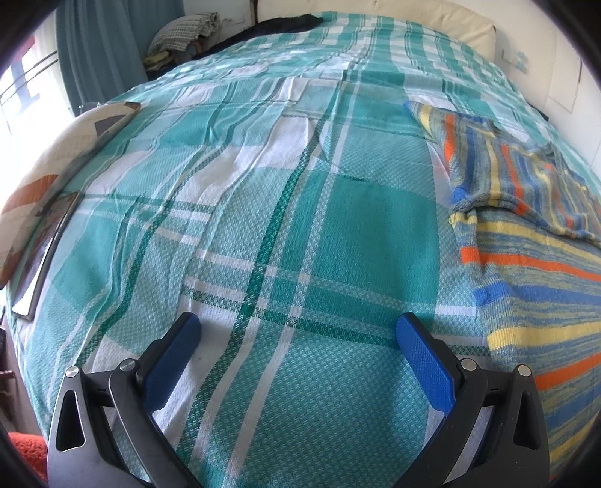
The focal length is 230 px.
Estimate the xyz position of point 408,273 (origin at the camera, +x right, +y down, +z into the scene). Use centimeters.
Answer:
(5.7, 1.2, 10.7)

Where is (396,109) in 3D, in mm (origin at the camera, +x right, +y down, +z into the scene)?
(112, -156, 208)

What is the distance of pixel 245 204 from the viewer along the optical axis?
0.436 feet

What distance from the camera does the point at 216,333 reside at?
9.7cm

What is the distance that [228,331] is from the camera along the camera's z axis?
0.319 ft

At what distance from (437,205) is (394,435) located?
0.134 meters

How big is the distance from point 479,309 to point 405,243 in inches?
2.21

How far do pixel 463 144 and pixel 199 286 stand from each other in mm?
236

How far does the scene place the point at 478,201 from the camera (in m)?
0.121

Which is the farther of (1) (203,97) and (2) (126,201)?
(1) (203,97)

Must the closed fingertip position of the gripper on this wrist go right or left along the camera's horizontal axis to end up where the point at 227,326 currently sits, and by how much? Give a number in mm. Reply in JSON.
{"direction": "left", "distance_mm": 31}

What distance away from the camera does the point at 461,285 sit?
0.099 m

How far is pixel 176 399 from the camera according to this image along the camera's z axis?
0.076 meters

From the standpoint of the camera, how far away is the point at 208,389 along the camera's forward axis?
8.2 cm

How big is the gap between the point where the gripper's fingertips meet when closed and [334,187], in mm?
76

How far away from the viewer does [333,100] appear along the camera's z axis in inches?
8.53

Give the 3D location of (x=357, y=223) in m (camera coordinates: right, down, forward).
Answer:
(0.033, -0.014, 0.123)

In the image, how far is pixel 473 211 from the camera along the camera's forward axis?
0.395 feet

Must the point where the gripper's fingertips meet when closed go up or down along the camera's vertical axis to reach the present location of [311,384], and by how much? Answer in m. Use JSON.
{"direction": "down", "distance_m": 0.021}

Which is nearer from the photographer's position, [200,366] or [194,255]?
[200,366]

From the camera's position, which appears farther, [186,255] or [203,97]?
[203,97]

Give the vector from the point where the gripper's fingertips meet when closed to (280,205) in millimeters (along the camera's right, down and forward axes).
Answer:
(-9, -59, 0)

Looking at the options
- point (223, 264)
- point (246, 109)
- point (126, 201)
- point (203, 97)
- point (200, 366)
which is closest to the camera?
point (200, 366)

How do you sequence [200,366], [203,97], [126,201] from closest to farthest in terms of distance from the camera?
[200,366]
[126,201]
[203,97]

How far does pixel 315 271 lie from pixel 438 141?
161 mm

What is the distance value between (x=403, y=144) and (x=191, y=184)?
168mm

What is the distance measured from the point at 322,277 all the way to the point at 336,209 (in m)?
0.043
